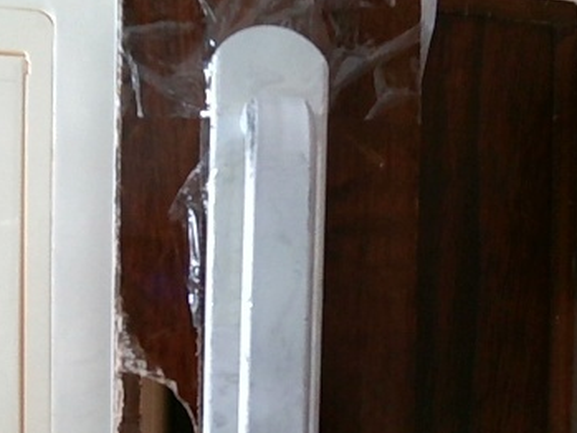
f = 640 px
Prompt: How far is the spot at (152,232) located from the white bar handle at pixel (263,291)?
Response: I get 5 centimetres.

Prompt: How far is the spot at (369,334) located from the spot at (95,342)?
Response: I get 16 centimetres.

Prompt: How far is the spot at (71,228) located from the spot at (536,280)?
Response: I get 21 centimetres.

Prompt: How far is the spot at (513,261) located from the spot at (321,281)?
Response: I get 17 centimetres.

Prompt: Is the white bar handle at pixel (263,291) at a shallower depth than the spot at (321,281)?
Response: Yes.

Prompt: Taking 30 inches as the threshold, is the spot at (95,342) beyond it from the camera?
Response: No.

